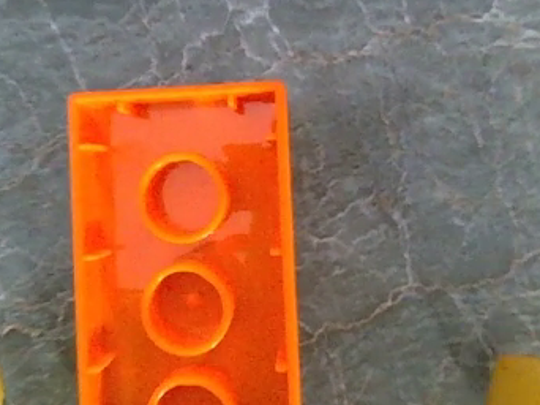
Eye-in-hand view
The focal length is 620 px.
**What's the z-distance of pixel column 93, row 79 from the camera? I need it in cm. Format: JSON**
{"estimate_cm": 10.2}

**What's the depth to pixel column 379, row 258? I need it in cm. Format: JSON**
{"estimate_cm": 10.0}

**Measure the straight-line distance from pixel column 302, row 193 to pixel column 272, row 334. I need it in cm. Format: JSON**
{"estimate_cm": 2.2}

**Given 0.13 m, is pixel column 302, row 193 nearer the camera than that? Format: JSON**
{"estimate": true}

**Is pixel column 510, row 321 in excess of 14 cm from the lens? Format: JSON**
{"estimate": false}

